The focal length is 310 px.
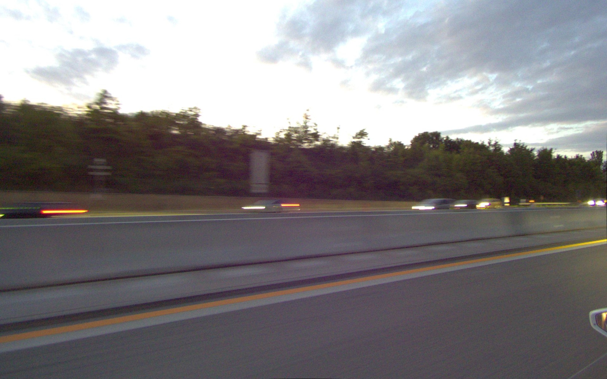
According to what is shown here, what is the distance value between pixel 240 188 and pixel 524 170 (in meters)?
65.2

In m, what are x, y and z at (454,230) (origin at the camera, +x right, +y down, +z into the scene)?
(4.39, 1.10, 9.18)

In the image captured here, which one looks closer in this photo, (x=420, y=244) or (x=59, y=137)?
(x=420, y=244)

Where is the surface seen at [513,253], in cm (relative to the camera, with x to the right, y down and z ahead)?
(530, 150, 792)

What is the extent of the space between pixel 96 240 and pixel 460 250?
773cm

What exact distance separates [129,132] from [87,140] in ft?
20.1

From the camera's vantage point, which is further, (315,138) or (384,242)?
(315,138)

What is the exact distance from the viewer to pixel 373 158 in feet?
185

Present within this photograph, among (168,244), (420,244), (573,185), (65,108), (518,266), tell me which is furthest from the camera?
(573,185)

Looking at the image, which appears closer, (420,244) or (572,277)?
(572,277)

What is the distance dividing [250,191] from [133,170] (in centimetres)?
1244

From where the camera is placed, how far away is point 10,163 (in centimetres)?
2681

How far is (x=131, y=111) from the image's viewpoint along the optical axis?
37106mm

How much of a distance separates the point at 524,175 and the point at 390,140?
34024 millimetres

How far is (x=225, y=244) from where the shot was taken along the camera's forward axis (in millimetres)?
5730

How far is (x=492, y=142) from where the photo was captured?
6828cm

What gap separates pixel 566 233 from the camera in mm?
11483

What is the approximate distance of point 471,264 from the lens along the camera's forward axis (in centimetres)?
661

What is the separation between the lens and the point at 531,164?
68584mm

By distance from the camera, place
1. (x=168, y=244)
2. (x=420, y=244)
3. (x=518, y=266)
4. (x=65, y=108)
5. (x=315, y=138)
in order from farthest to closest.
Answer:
1. (x=315, y=138)
2. (x=65, y=108)
3. (x=420, y=244)
4. (x=518, y=266)
5. (x=168, y=244)

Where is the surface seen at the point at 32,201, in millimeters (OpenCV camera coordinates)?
(-22327, 751, 25433)

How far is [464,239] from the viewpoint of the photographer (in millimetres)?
9190

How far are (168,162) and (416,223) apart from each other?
3251 centimetres
